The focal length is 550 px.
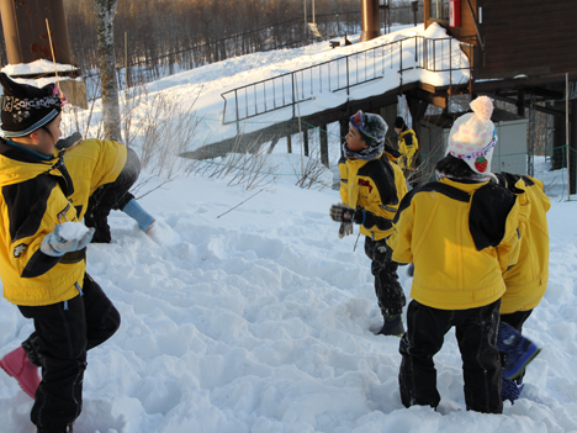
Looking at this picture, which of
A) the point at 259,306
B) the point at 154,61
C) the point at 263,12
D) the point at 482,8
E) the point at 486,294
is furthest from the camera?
the point at 263,12

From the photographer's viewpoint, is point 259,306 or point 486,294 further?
point 259,306

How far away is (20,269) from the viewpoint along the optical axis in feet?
7.14

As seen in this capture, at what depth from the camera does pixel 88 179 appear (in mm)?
3764

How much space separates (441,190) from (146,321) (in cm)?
211

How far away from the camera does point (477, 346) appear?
96.7 inches

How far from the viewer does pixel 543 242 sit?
104 inches

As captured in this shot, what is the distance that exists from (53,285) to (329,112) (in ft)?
43.9

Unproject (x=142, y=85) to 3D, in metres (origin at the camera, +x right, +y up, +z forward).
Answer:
(-2.30, 2.06, 8.80)

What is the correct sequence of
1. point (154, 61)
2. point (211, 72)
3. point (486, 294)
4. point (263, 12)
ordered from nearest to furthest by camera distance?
1. point (486, 294)
2. point (211, 72)
3. point (154, 61)
4. point (263, 12)

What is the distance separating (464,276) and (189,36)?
41.8 meters

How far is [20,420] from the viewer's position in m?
2.46

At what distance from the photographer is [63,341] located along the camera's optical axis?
2273mm

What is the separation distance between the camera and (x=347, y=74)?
15.9 meters

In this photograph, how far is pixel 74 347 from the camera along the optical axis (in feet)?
7.56

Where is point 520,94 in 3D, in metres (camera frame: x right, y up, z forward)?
(7.32, 3.84, 17.09)

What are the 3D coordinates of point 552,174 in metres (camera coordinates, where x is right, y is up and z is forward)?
(8.61, 1.37, 17.67)

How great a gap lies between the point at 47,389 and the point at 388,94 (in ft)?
46.9

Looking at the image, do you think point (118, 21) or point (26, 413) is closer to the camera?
point (26, 413)

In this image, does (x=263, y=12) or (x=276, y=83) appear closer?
(x=276, y=83)

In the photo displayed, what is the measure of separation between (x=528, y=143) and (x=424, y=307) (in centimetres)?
1681

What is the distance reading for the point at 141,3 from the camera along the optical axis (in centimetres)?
4182

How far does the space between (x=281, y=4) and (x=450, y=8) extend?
97.2ft
